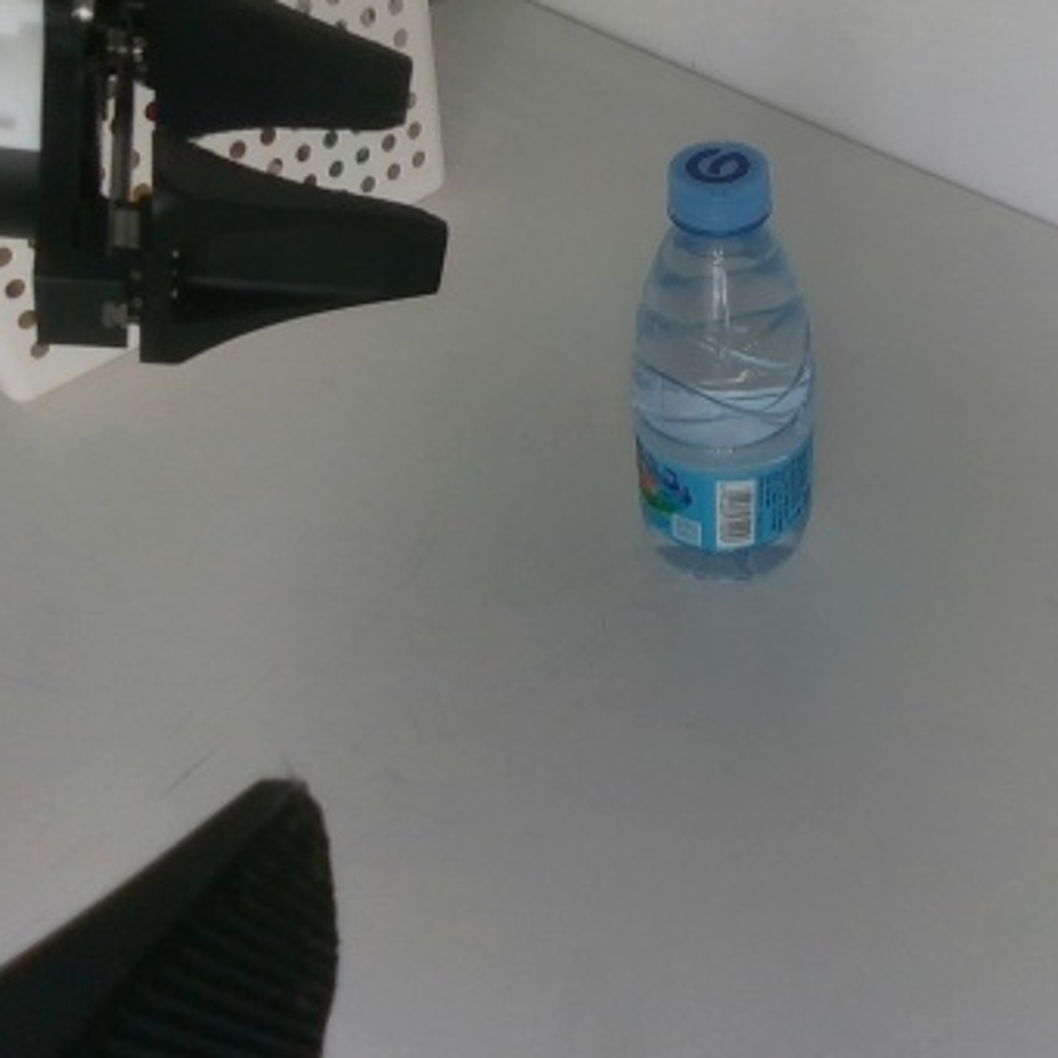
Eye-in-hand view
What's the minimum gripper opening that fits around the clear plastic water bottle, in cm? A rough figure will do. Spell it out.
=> Six centimetres
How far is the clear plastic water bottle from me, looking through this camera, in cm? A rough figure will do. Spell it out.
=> Forty-four centimetres
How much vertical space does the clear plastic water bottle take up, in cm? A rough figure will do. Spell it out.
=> Seventeen centimetres
